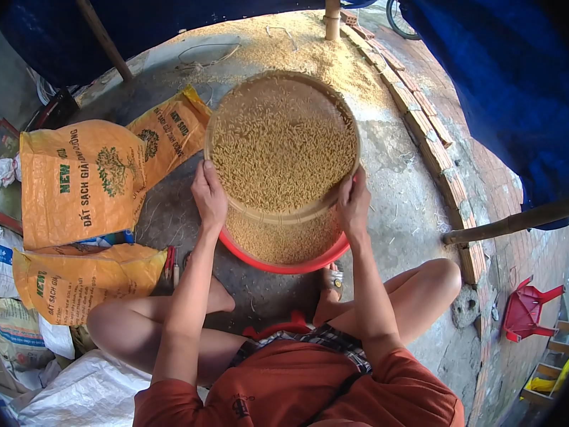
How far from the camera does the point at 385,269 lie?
0.708m

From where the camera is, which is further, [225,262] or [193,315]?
[225,262]

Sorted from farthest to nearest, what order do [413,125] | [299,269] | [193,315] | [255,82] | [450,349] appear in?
[413,125] → [450,349] → [299,269] → [193,315] → [255,82]

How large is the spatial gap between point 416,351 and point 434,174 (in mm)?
752

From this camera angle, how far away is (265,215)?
1.330ft

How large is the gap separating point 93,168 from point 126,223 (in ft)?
0.669

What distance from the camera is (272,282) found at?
677mm

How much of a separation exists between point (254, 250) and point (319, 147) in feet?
1.257

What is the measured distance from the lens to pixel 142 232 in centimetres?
67.9

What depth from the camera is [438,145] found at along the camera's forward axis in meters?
0.790

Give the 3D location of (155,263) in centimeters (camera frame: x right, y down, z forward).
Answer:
(-41.2, 16.2, 60.1)

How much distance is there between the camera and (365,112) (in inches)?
35.60

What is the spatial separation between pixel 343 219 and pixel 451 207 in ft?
2.439

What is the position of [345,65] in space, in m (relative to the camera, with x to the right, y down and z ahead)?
(0.339, -0.794, 0.946)

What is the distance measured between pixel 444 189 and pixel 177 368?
1073mm

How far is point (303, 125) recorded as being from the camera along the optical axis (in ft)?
1.075

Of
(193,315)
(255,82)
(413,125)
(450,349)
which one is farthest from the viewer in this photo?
(413,125)

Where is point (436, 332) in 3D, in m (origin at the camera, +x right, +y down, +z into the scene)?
(0.634, 0.486, 0.638)

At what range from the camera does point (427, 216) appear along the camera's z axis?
30.56 inches

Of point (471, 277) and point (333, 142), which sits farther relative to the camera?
point (471, 277)

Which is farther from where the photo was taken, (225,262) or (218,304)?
(225,262)

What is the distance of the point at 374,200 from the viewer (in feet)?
2.559

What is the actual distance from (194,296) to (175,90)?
100.9cm
